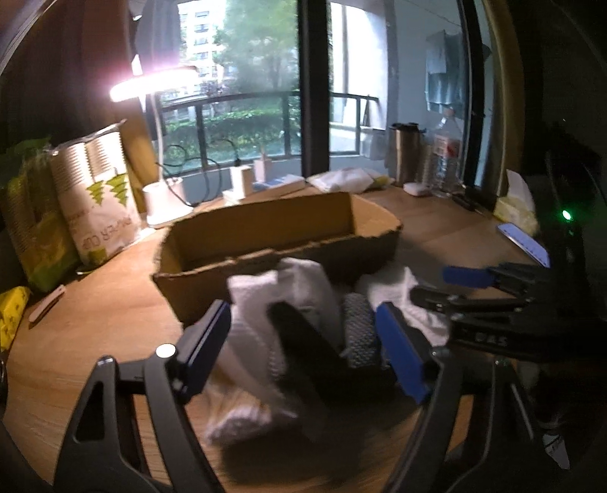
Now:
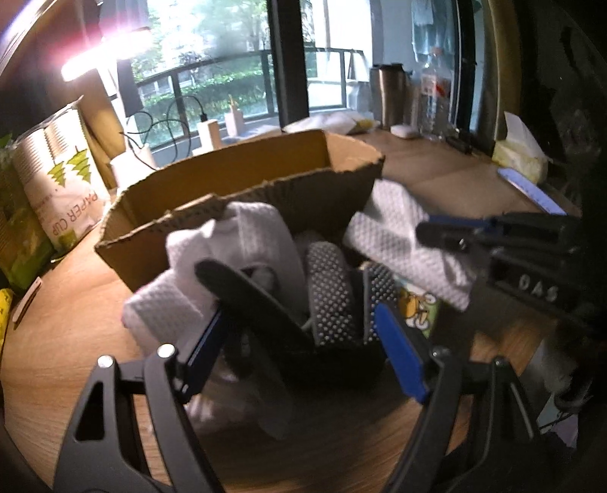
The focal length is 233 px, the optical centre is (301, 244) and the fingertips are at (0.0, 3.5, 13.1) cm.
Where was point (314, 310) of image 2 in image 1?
[349, 343]
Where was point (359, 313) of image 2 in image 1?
[381, 346]
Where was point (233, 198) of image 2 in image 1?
[286, 254]
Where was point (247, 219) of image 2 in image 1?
[302, 273]
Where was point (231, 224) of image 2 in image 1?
[285, 274]
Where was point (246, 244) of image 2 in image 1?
[299, 291]
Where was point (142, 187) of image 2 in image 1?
[187, 225]
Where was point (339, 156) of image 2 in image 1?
[362, 217]
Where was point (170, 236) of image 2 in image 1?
[234, 279]
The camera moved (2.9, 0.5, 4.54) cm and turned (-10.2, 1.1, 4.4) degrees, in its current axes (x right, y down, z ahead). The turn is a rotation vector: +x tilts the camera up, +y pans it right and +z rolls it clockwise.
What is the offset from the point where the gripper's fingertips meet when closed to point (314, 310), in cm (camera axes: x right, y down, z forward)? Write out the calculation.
Same point in image 1: (349, 343)
Lens distortion: too large to triangulate
Depth ≈ 11.7 cm
Right of the camera = (x - centre x) · depth / focal length = (314 - 301) · 11.7 / 233 = 0.7 cm
Down from the camera = (y - centre y) · depth / focal length = (310 - 244) · 11.7 / 233 = 3.3 cm
Offset = (right, down, depth) - fingertips = (0.7, 3.3, 11.7) - (0.0, 3.5, 13.1) = (0.7, -0.2, -1.4) cm
Between the fingers? yes
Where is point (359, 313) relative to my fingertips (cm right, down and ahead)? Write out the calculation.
Same point in image 1: (381, 346)
Lens distortion: too large to triangulate
Depth ≈ 11.9 cm
Right of the camera ≈ 3.2 cm
Down from the camera ≈ 3.7 cm
Offset = (right, down, depth) - fingertips = (3.2, 3.7, 11.9) - (0.0, 3.5, 13.1) = (3.2, 0.2, -1.2) cm
Between the fingers? maybe
